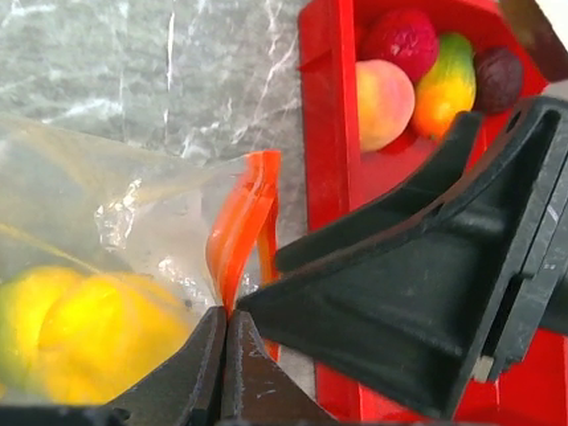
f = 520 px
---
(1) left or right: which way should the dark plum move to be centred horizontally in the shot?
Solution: left
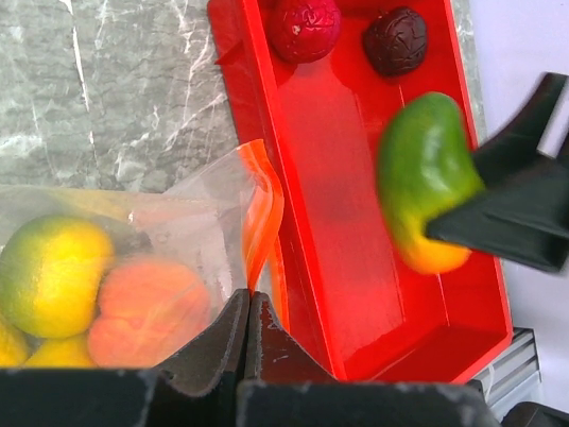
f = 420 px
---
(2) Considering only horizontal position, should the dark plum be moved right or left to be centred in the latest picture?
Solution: left
